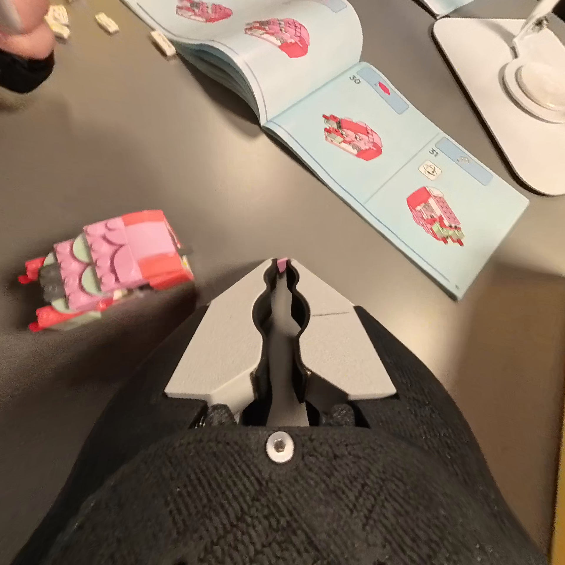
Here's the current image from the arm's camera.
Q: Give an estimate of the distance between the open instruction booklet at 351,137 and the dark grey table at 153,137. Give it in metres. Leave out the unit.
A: 0.152
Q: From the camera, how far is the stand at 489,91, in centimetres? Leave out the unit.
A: 23.2
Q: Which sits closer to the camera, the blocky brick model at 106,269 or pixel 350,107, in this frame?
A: blocky brick model at 106,269
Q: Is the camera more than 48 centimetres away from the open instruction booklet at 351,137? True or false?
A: false
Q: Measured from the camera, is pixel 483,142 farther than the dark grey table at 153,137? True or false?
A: true
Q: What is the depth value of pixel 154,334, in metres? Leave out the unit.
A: 0.135
